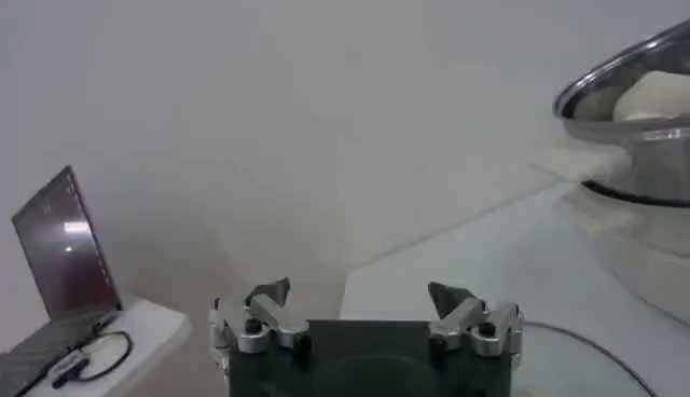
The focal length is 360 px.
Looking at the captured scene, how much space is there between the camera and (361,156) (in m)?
0.701

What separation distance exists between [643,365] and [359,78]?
550 millimetres

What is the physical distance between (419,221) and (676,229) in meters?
0.461

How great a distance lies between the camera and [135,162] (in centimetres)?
77.4

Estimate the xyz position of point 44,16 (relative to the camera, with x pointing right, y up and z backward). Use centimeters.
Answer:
(-58.2, 35.6, -69.2)

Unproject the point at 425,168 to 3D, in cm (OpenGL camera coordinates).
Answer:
(16.1, 5.8, -69.2)

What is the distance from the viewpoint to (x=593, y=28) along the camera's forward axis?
565mm

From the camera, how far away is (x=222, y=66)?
0.676m

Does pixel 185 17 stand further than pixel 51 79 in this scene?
No

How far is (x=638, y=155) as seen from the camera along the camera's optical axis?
11.02 inches

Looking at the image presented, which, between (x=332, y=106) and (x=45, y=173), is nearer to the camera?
(x=332, y=106)

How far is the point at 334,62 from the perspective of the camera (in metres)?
0.644

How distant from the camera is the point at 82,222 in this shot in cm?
60.6

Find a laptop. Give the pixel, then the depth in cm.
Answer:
(64, 259), 69.1 cm

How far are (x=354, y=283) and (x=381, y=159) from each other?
0.262 m

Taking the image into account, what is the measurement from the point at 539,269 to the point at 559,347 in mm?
142

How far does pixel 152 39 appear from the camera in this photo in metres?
0.677

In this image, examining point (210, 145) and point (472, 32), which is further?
point (210, 145)
